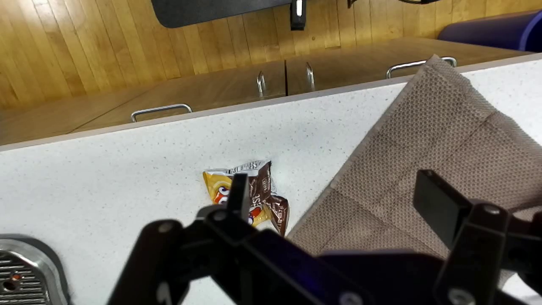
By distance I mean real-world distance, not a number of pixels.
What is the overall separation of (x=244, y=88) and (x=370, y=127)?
354mm

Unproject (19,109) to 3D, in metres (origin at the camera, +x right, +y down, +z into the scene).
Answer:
(-1.005, -0.156, 1.222)

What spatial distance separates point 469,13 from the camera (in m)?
1.13

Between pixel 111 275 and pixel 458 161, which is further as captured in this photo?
pixel 111 275

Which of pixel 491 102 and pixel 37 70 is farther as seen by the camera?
pixel 37 70

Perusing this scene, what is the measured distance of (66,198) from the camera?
0.46 metres

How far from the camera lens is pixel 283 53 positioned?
118.9 centimetres

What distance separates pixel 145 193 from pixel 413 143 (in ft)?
1.25

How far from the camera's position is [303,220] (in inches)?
18.00

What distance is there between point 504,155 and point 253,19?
959mm

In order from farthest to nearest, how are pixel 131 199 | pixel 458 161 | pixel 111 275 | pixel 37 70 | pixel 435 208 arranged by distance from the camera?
pixel 37 70
pixel 111 275
pixel 131 199
pixel 458 161
pixel 435 208

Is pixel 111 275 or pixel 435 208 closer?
pixel 435 208

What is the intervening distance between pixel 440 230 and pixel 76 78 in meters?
1.44

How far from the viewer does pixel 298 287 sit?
0.241 ft

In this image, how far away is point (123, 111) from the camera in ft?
2.41

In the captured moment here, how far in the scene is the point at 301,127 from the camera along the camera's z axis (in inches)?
15.95

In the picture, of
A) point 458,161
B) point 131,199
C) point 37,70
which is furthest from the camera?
point 37,70

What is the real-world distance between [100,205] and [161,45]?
883mm

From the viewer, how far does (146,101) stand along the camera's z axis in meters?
0.82

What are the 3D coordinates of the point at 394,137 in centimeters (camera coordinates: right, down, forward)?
(15.7, -1.6, 40.3)

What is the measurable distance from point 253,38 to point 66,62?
741 mm

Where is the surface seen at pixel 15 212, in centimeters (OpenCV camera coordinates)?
(-39.4, 9.7, 47.2)

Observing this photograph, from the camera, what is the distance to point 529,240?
4.18 inches
